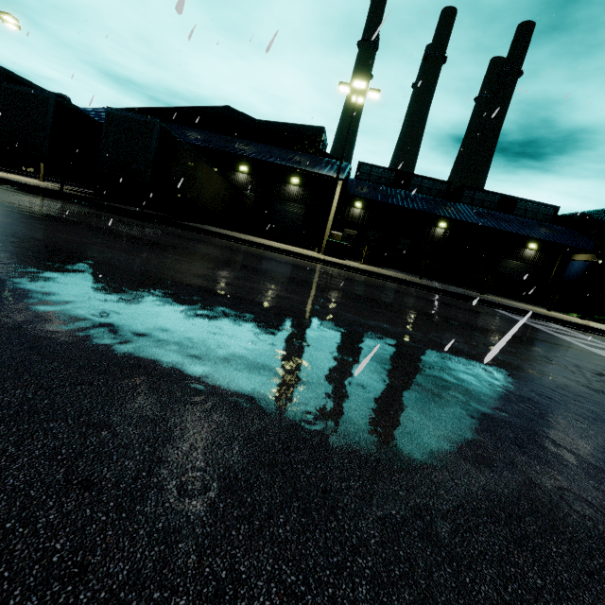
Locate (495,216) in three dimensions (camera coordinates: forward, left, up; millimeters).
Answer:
(30250, -19332, 8650)

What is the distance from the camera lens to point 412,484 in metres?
1.71

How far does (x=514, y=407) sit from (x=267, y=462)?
287cm

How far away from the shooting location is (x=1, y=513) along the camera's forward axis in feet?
3.52

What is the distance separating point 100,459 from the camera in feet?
4.53

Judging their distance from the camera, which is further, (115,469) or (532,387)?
(532,387)

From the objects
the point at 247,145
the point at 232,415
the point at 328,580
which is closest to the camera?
the point at 328,580

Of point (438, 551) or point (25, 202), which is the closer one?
point (438, 551)

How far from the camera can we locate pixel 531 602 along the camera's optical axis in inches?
48.1

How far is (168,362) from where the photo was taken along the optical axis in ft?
7.75

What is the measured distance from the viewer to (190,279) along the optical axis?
525cm

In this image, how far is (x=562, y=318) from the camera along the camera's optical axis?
15.8m

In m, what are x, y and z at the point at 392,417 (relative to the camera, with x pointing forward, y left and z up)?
(2.37, -0.71, -0.90)

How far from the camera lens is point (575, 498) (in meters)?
1.94

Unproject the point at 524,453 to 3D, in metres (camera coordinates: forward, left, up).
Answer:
(2.32, -1.70, -1.16)

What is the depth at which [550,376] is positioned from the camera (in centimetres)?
473

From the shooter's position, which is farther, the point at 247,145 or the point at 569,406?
the point at 247,145

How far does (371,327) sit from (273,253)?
1021 cm

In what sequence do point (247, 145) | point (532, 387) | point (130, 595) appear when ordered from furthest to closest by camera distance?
1. point (247, 145)
2. point (532, 387)
3. point (130, 595)

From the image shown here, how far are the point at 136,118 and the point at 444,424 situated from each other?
1690cm

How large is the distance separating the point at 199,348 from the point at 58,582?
6.13 ft

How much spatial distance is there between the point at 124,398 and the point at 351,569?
4.91 feet

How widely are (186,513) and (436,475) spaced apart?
143 centimetres
